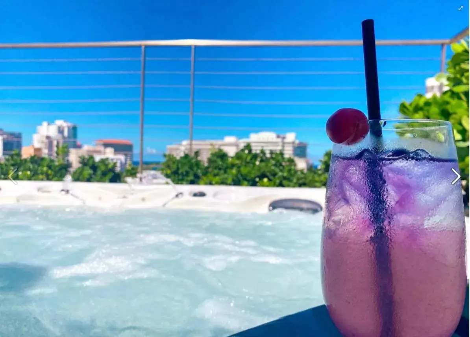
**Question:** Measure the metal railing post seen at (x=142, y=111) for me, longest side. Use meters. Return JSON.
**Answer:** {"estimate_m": 1.00}

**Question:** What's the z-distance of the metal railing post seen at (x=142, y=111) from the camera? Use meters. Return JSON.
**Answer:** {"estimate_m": 3.94}

